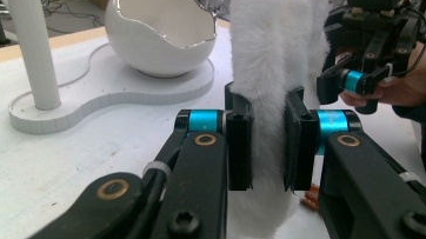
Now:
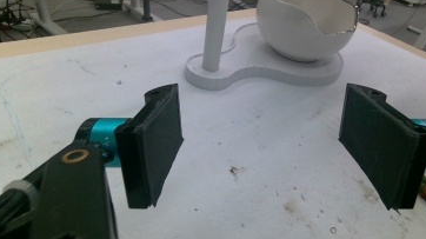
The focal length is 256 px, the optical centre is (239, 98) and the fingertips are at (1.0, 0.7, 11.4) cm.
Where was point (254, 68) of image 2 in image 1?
[110, 96]
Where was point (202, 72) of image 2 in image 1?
[35, 113]
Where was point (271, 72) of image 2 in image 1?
[131, 96]
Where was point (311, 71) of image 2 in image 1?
[179, 86]
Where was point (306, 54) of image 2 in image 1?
[171, 70]
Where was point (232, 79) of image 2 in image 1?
[81, 114]
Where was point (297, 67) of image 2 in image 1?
[163, 85]
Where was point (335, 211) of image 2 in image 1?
out of view
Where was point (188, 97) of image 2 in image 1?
[14, 150]
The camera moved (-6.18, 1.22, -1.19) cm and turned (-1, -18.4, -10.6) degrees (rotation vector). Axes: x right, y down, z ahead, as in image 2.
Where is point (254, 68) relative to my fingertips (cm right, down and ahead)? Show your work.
Match in image 1: (110, 96)
Lens distortion: small
With the camera's turn undone = (110, 96) rotated by (1, 18.4, 10.6) degrees = (204, 78)
Shift in x = 204 − 254 = -50 px
Pixels from centre = 204 − 239 = -35 px
Depth = (focal length × move right − pixels from centre × move ahead) / shift = (256 × (-6.18) − (-35) × (-1.19)) / (-50) = (-1582.08 − 41.65) / (-50) = -1623.73 / (-50) = 32.5 cm
Right of the camera = (x − centre x) × depth / focal length = (254 − 239) × 32.5 / 256 = 1.9 cm
Down from the camera = (y − centre y) × depth / focal length = (68 − 98) × 32.5 / 256 = -3.8 cm
From the fingertips = (right, down, depth) − fingertips = (1.9, -3.8, 32.5) − (1.0, 0.7, 11.4) = (0.9, -4.5, 21.1) cm
If I closed now, would that point be between the fingertips? no
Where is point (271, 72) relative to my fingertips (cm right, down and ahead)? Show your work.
Match in image 1: (131, 96)
Lens distortion: small
With the camera's turn undone = (131, 96) rotated by (1, 18.4, 10.6) degrees = (221, 81)
Shift in x = 221 − 271 = -50 px
Pixels from centre = 221 − 239 = -18 px
Depth = (focal length × move right − pixels from centre × move ahead) / shift = (256 × (-6.18) − (-18) × (-1.19)) / (-50) = (-1582.08 − 21.42) / (-50) = -1603.5 / (-50) = 32.1 cm
Right of the camera = (x − centre x) × depth / focal length = (271 − 239) × 32.1 / 256 = 4.0 cm
Down from the camera = (y − centre y) × depth / focal length = (72 − 98) × 32.1 / 256 = -3.3 cm
From the fingertips = (right, down, depth) − fingertips = (4.0, -3.3, 32.1) − (1.0, 0.7, 11.4) = (3.0, -4.0, 20.7) cm
If I closed now, would that point be between the fingertips? no
